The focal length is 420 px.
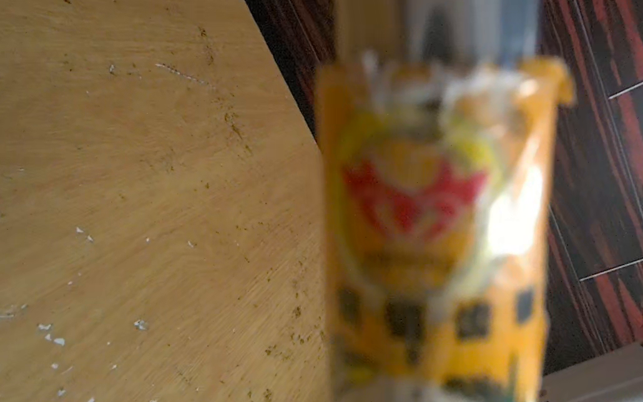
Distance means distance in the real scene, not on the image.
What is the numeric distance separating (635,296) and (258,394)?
0.536m

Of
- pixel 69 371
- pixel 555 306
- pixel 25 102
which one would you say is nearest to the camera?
pixel 69 371

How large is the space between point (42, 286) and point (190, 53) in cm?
25.6

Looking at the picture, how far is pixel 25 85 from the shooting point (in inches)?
12.60

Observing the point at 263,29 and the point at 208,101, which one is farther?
the point at 263,29

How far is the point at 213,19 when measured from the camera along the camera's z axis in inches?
20.12

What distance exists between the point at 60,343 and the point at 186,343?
80 mm

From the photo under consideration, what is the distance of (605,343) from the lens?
1.868 ft

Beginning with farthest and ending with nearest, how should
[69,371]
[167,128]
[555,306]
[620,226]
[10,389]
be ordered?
[555,306] → [620,226] → [167,128] → [69,371] → [10,389]

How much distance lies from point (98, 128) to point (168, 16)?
15.7 cm

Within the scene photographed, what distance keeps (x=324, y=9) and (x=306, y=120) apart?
0.140 m

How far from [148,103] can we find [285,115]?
7.70 inches

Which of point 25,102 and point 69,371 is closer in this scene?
point 69,371

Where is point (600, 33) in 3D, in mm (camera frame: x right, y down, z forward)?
(338, -194, 459)

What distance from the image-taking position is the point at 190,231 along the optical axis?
0.377 meters

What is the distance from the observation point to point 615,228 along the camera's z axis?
51.5 cm

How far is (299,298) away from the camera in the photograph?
455 mm

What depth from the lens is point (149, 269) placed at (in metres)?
0.336

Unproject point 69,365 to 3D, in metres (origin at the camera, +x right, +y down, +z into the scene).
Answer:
(-0.139, 0.089, 0.275)

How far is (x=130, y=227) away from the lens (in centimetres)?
33.7

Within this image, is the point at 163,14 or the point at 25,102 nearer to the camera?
the point at 25,102

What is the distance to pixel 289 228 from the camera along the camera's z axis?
1.591 feet

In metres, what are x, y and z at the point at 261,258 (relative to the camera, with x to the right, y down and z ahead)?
(-0.054, 0.053, 0.432)
